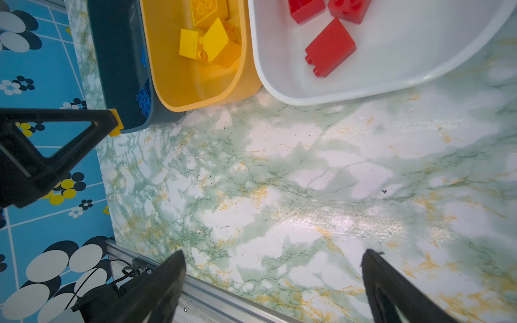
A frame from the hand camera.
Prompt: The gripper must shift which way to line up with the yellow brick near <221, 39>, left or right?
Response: left

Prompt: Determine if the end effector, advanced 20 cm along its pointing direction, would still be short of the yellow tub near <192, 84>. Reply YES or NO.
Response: YES

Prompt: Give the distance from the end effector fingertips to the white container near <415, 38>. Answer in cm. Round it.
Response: 20 cm

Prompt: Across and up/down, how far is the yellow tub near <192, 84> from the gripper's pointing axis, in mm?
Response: left by 123 mm / up by 56 mm

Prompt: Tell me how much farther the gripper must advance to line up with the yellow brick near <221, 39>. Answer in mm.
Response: 194 mm

